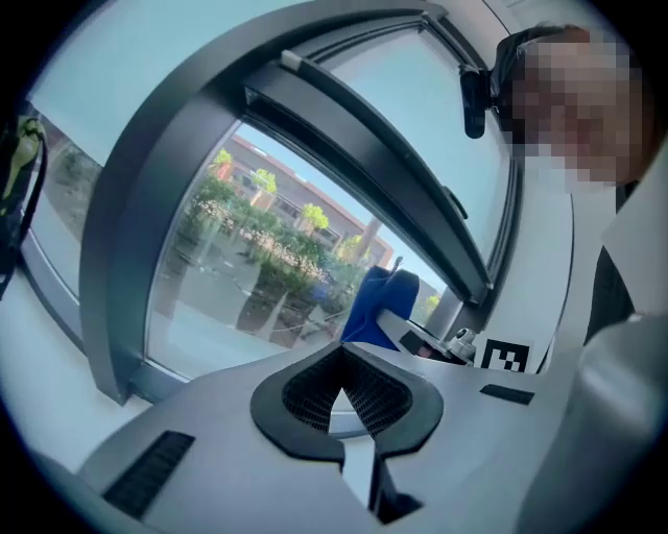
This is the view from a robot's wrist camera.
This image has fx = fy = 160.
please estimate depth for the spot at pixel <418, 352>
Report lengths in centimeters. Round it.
15 centimeters

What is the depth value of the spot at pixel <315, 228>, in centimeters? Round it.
33 centimeters

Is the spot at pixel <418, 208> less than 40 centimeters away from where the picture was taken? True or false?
True

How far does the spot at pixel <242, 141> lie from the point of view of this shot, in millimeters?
224 millimeters

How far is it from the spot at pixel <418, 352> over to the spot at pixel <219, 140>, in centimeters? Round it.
42 centimeters

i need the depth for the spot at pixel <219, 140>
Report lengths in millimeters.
189 millimeters

